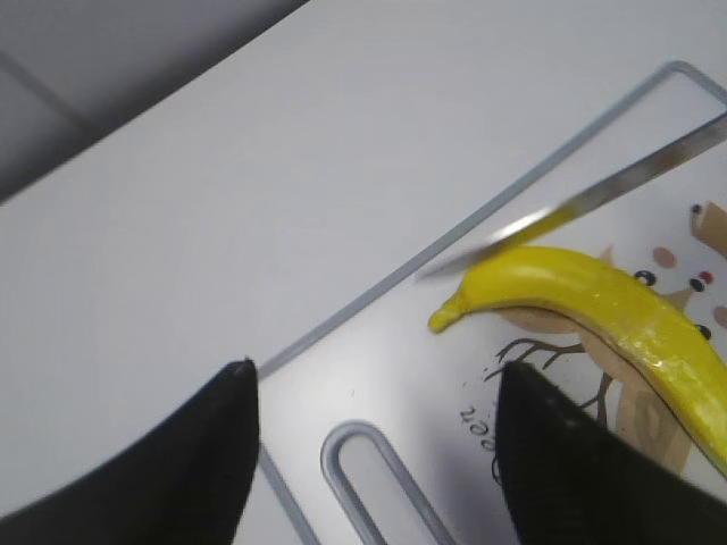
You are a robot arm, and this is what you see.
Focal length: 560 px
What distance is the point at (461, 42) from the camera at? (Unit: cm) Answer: 39.3 centimetres
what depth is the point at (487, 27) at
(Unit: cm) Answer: 39.2 centimetres
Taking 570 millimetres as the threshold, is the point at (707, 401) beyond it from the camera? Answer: no
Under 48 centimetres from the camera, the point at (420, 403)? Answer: yes
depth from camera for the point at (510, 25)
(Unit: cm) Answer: 38.9 centimetres
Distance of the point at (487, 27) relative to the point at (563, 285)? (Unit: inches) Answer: 8.0 inches
